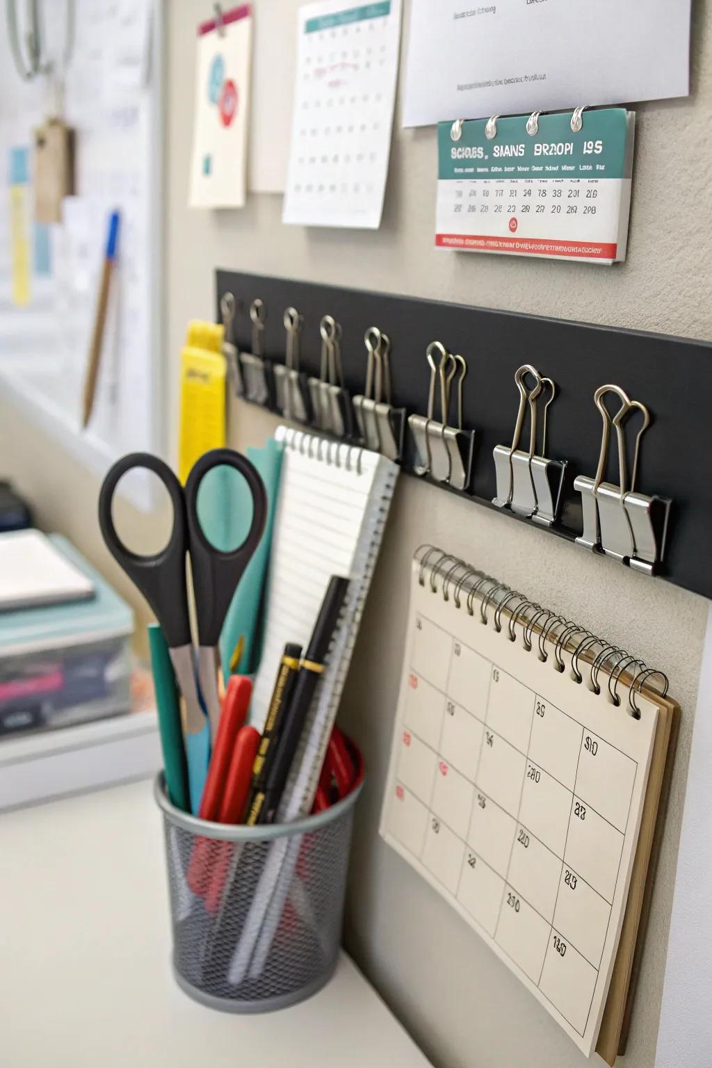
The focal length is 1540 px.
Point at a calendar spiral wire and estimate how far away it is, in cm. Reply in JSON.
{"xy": [541, 626], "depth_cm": 57.0}
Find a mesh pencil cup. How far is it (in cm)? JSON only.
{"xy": [256, 904], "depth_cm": 64.7}
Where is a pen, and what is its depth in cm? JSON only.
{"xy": [301, 701], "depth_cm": 63.7}
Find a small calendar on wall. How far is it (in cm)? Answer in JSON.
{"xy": [518, 794], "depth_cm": 58.6}
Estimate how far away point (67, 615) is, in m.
0.84
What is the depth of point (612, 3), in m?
0.51
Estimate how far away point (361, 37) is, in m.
0.64
